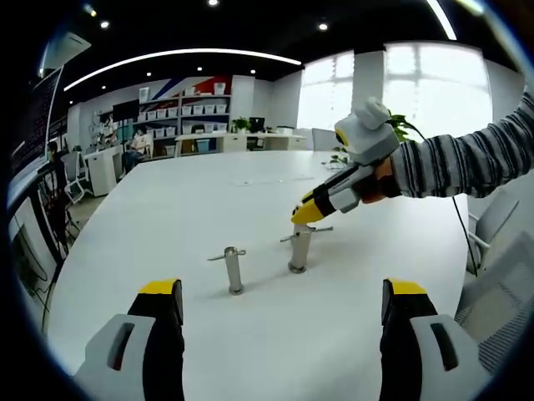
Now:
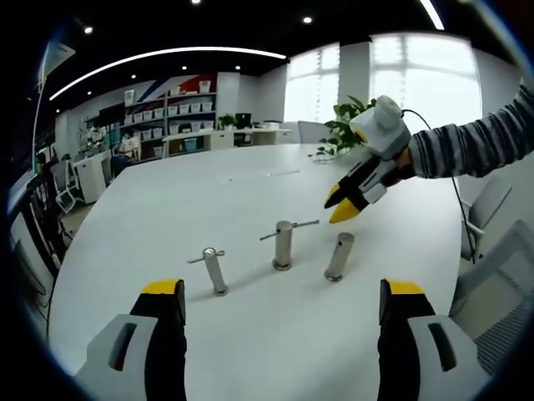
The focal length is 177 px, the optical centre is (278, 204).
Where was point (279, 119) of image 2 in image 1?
[292, 125]
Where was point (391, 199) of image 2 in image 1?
[401, 212]
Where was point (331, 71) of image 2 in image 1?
[346, 79]
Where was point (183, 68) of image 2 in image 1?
[199, 69]
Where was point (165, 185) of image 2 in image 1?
[179, 184]
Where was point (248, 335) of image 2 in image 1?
[262, 334]
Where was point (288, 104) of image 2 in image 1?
[302, 110]
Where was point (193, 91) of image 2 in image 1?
[207, 92]
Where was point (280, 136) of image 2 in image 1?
[293, 142]
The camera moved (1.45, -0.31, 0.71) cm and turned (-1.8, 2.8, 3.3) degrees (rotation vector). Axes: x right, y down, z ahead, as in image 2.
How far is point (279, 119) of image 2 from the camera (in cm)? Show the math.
Match in image 1: (292, 125)
Lens distortion: too large to triangulate
Estimated depth: about 437.1 cm
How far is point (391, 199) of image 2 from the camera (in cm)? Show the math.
Match in image 1: (401, 212)
Lens distortion: too large to triangulate
Estimated depth: about 45.3 cm
